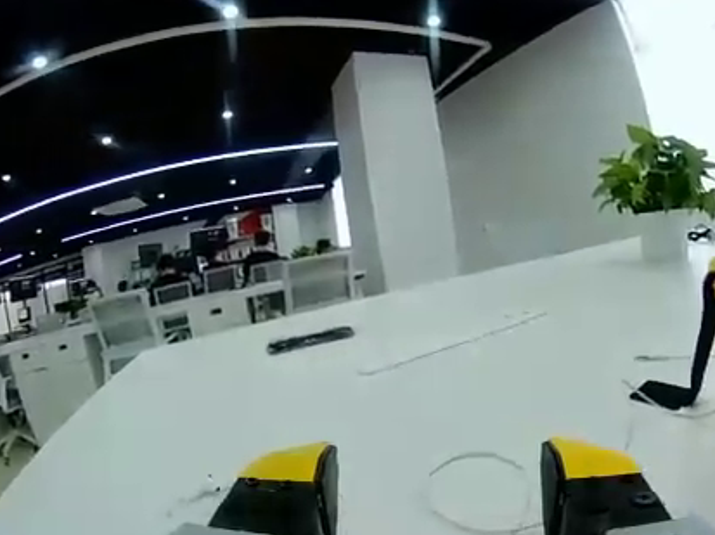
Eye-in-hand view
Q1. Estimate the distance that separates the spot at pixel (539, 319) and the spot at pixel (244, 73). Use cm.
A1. 351.4 cm

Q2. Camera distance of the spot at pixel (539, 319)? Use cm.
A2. 45.3 cm

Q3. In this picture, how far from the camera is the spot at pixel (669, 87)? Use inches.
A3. 60.1 in

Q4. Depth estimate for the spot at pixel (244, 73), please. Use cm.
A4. 306.5 cm

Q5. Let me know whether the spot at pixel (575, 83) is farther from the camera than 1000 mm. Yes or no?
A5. yes

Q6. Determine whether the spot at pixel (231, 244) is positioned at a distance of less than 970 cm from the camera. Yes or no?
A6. yes

